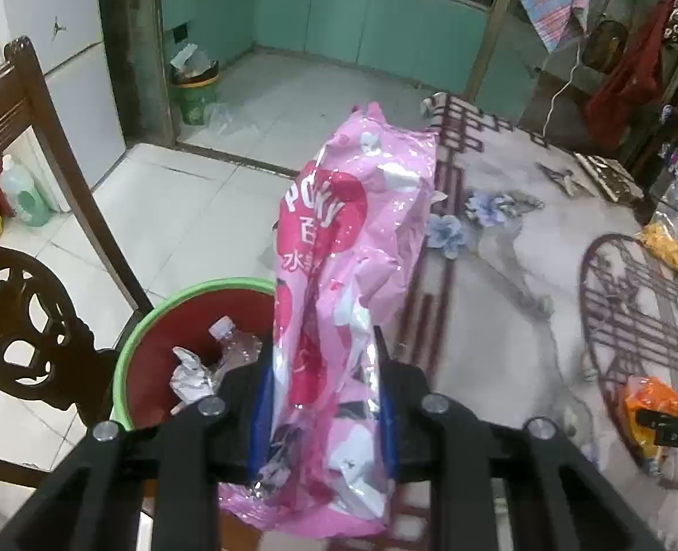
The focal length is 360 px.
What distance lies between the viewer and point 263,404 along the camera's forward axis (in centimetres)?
8.2

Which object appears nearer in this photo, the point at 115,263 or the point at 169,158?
the point at 115,263

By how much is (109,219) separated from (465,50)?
7.751ft

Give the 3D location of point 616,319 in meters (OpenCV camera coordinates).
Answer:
(0.364, 0.066, 0.363)

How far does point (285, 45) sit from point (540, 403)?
2.800 meters

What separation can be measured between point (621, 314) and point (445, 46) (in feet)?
7.603

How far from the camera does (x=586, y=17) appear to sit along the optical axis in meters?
0.623

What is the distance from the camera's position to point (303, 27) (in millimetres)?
2135

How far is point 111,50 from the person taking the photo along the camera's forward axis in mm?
1142

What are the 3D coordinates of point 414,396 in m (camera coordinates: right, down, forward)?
(0.019, 0.031, 0.085)

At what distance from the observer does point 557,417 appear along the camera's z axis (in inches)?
11.06

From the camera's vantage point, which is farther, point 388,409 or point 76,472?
point 388,409

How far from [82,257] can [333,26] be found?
2.182 meters

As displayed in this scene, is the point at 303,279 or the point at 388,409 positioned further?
the point at 303,279

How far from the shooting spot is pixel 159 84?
128.4 cm

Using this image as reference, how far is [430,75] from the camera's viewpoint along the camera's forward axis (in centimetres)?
221.3

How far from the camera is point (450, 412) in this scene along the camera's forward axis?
7.6 centimetres

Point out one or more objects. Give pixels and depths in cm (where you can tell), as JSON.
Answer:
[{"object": "pink Pocky snack wrapper", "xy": [351, 231], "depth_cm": 11.3}, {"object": "green-rimmed red bin", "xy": [142, 347], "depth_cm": 35.9}, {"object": "orange wrapper", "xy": [646, 399]}]
